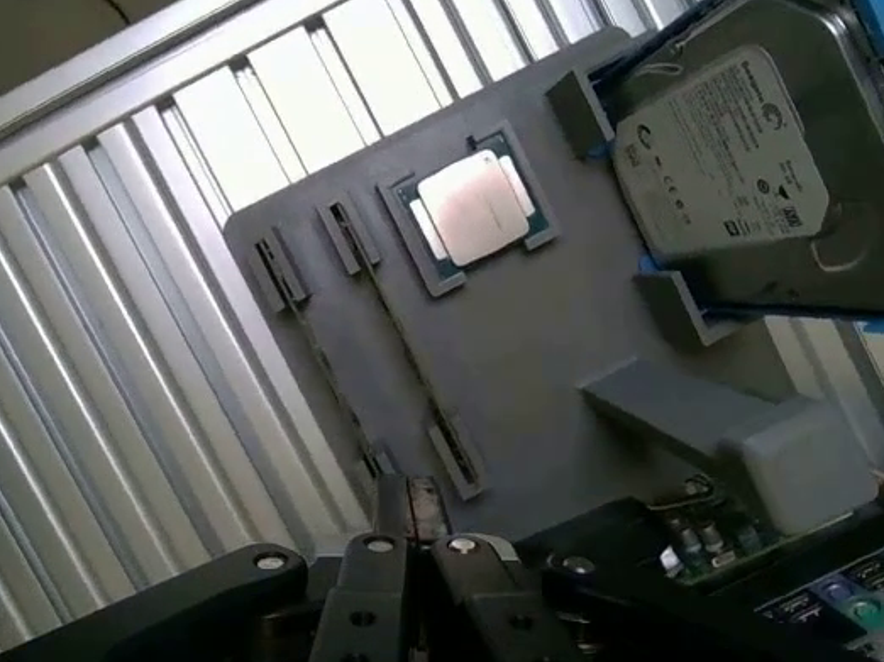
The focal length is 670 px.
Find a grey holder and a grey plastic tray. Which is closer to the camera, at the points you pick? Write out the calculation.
Grey holder: at (786, 454), depth ≈ 17.1 cm
Grey plastic tray: at (508, 336), depth ≈ 30.8 cm
Compare the depths: 17.1 < 30.8
Closer: grey holder
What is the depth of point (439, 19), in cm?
31.2
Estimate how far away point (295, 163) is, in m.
0.317
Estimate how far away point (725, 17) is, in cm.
19.0
